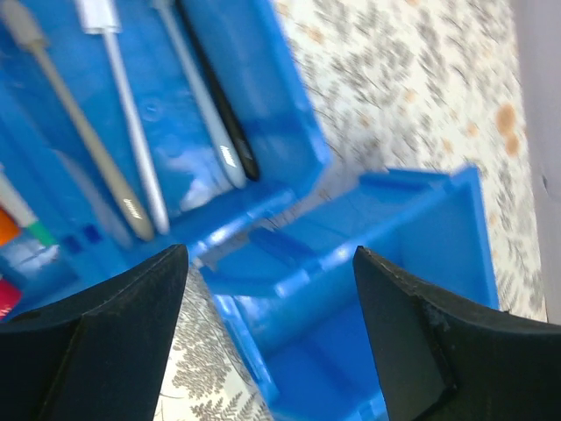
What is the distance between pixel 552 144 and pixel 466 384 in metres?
0.56

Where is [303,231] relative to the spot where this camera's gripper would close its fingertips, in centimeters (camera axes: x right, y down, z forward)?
(2.7, -0.2, 14.7)

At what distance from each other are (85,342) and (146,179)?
223 mm

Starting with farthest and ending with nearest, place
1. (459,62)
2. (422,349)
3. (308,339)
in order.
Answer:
(459,62)
(308,339)
(422,349)

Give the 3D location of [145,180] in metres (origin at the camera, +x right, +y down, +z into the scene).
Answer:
(-0.104, -0.027, 0.276)

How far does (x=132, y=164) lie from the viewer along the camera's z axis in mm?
277

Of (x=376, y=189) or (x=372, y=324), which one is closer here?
(x=372, y=324)

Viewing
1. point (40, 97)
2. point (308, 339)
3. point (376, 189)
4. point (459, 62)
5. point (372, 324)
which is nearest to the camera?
point (372, 324)

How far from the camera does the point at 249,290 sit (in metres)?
0.24

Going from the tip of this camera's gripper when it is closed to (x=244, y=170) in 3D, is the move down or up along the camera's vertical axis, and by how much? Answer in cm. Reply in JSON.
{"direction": "up", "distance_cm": 5.7}

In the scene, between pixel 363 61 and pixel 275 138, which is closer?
pixel 275 138

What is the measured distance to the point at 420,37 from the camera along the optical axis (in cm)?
37.7

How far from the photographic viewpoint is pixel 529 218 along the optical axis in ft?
1.71

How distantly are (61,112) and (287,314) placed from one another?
272 millimetres

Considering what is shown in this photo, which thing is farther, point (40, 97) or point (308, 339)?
point (308, 339)

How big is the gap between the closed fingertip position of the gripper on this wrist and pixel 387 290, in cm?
5.6

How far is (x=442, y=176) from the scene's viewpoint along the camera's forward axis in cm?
28.6

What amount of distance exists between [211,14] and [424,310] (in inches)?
9.49

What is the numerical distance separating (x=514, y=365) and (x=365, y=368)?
288 millimetres

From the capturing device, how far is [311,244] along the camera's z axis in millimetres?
264

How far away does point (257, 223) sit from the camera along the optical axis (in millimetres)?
330

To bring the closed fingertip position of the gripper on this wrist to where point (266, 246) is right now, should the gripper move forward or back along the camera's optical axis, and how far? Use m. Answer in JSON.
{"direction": "forward", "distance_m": 0.140}

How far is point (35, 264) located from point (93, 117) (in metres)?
0.12

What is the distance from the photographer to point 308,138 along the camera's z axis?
21.9cm

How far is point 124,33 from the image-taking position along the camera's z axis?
25.9 cm

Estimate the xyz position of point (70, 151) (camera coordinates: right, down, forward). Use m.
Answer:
(-0.153, -0.047, 0.256)

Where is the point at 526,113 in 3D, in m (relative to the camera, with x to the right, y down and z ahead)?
(0.354, -0.140, 0.475)
